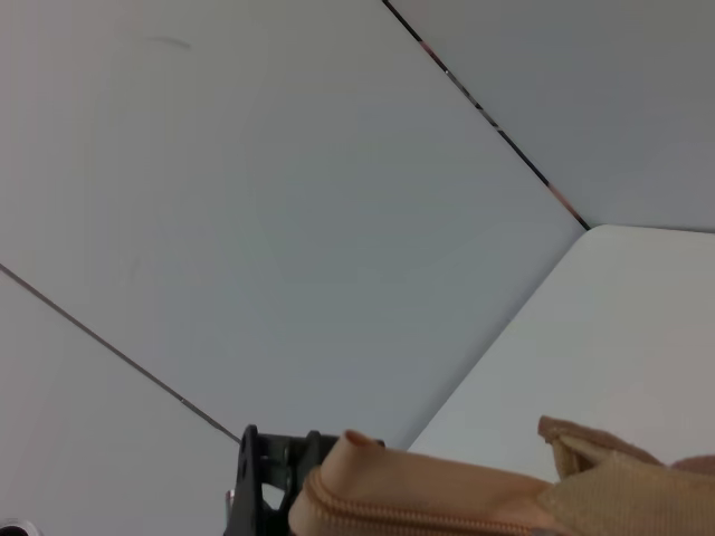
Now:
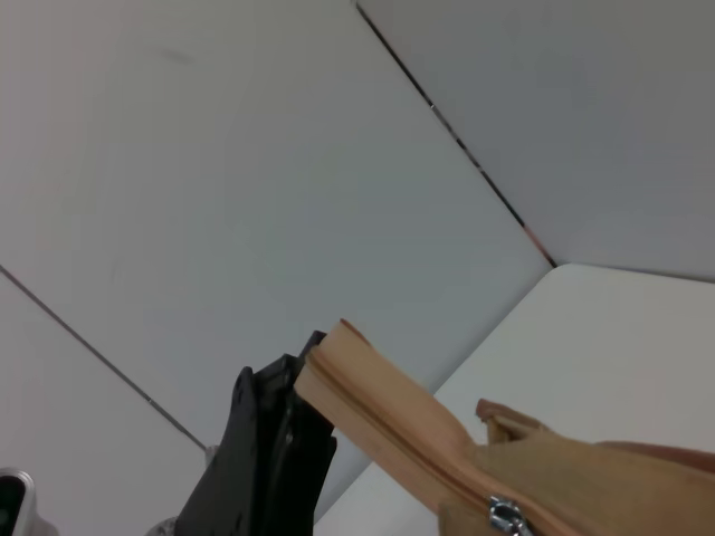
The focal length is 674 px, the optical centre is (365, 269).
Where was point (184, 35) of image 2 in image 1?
[177, 18]
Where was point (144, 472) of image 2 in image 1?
[180, 474]
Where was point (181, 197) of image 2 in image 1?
[190, 190]
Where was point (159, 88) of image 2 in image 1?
[156, 78]
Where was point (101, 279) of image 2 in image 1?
[116, 283]
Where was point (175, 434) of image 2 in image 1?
[208, 433]
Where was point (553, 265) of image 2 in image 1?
[586, 227]
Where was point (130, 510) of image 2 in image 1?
[169, 513]
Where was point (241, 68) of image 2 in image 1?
[240, 48]
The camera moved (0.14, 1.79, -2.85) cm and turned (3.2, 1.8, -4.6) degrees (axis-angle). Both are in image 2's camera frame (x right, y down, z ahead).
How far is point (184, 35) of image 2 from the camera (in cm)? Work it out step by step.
In image 1: (177, 18)
Lens distortion: small
Corrected for the turn = (177, 18) rotated by (-3.2, -1.8, 4.6) degrees = (177, 43)
Parallax in y = 43 - 35 = 8 px, too small to triangulate
Depth by eye ≈ 60.9 cm
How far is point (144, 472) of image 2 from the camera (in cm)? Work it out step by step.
In image 1: (180, 474)
Lens distortion: small
Corrected for the turn = (180, 474) rotated by (-3.2, -1.8, 4.6) degrees = (136, 501)
Parallax in y = 501 - 472 = 29 px
Pixels from centre = 501 - 269 = 232 px
Depth = (focal length · move down - pixels from centre · move ahead) / parallax = (674 · 1.79 - 232 · (-2.85)) / 29 = (1206.46 - (-661.2)) / 29 = 1867.66 / 29 = 64.4 cm
